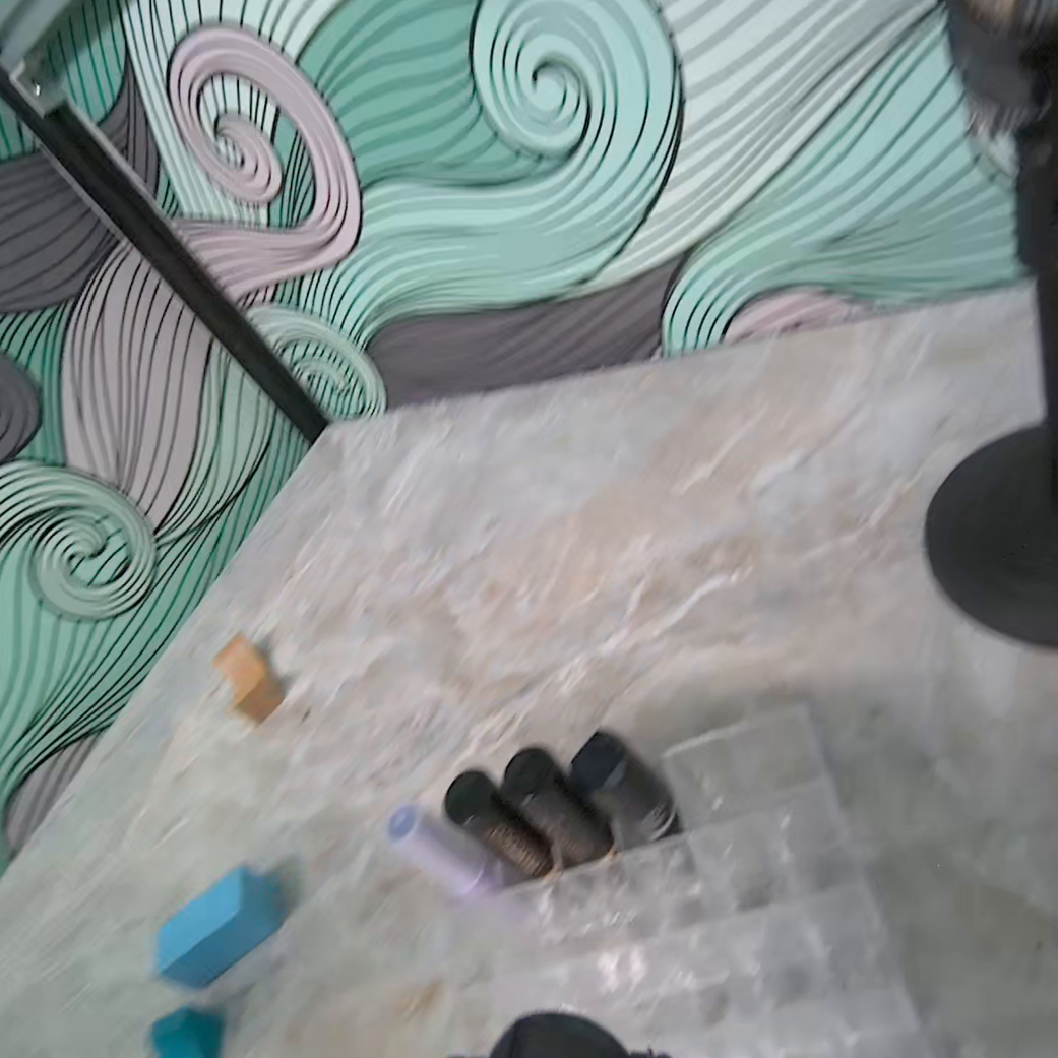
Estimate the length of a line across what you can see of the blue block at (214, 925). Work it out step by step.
True size ≈ 3.7 cm
Edges: (194, 900), (240, 958)
Size in the image = √((240 − 194)² + (958 − 900)²) = 74 px
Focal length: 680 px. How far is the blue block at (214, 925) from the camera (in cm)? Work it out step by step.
Distance = focal length × true size / size in the image = 680 × 3.7 / 74 = 34.0 cm
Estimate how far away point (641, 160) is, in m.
0.455
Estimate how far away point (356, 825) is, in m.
0.364
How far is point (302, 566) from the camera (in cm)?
51.3
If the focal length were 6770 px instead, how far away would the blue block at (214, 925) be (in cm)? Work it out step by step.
Distance = focal length × true size / size in the image = 6770 × 3.7 / 74 = 338.5 cm
